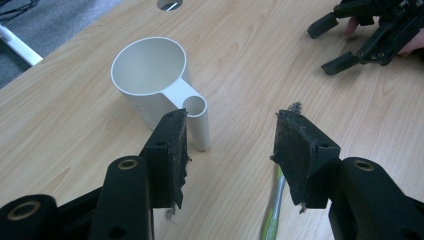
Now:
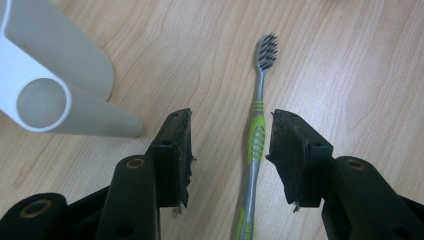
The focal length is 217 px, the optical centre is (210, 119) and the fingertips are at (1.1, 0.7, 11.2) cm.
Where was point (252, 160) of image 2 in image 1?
[280, 176]
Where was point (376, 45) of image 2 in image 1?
[368, 119]
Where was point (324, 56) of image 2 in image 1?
[333, 121]
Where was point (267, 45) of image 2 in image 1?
[295, 108]
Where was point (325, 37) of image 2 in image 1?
[333, 110]
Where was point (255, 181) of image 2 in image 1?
[281, 191]
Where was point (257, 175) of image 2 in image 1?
[283, 187]
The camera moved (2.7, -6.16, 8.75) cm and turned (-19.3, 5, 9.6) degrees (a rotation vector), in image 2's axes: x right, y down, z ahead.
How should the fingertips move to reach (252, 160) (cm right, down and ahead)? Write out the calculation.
Same point in image 1: (280, 176)
Lens distortion: small
Without the rotation = (280, 176) rotated by (19.3, -5, -9.6) degrees = (260, 91)
Parallax in y = 91 - 160 = -69 px
Pixels from centre = 91 - 119 = -28 px
Depth = (focal length × move down - pixels from centre × move ahead) / parallax = (217 × (-6.16) - (-28) × 8.75) / (-69) = (-1336.72 - (-245)) / (-69) = -1091.72 / (-69) = 15.8 cm
Right of the camera = (x - centre x) × depth / focal length = (252 - 210) × 15.8 / 217 = 3.1 cm
Down from the camera = (y - centre y) × depth / focal length = (160 - 119) × 15.8 / 217 = 3.0 cm
Offset = (right, down, depth) - fingertips = (3.1, 3.0, 15.8) - (1.1, 0.7, 11.2) = (2.0, 2.3, 4.6) cm
Between the fingers? no
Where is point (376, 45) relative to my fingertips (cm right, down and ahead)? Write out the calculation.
Same point in image 1: (368, 119)
Lens distortion: small
Without the rotation = (368, 119) rotated by (19.3, -5, -9.6) degrees = (343, 19)
Parallax in x = 343 - 376 = -33 px
Pixels from centre = 343 - 210 = 133 px
Depth = (focal length × move right - pixels from centre × move ahead) / parallax = (217 × 2.7 - 133 × 8.75) / (-33) = (585.9 - 1163.75) / (-33) = -577.85 / (-33) = 17.5 cm
Right of the camera = (x - centre x) × depth / focal length = (376 - 210) × 17.5 / 217 = 13.4 cm
Down from the camera = (y - centre y) × depth / focal length = (45 - 119) × 17.5 / 217 = -6.0 cm
Offset = (right, down, depth) - fingertips = (13.4, -6.0, 17.5) - (1.1, 0.7, 11.2) = (12.3, -6.7, 6.3) cm
Between the fingers? no
